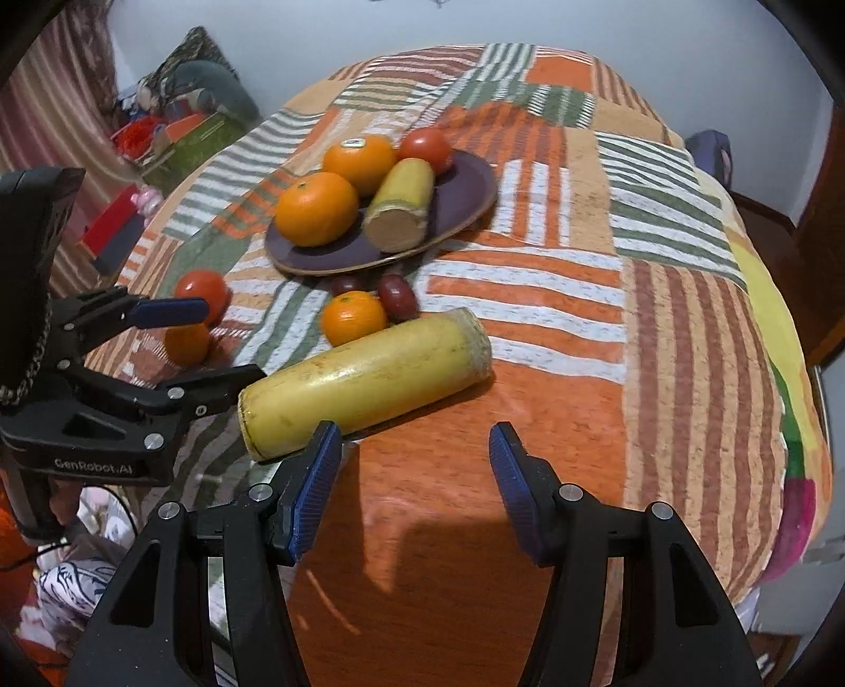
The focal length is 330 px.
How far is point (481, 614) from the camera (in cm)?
8.3
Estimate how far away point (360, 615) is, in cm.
8.7
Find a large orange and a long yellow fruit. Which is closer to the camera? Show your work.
Large orange: at (318, 208), depth ≈ 20.1 cm
Long yellow fruit: at (383, 375), depth ≈ 12.3 cm
Comparison: 12.3 < 20.1
Closer to the camera: long yellow fruit
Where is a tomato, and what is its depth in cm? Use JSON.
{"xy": [426, 144], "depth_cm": 22.7}
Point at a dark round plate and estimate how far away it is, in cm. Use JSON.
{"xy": [465, 192], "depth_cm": 22.6}
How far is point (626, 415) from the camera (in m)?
0.126
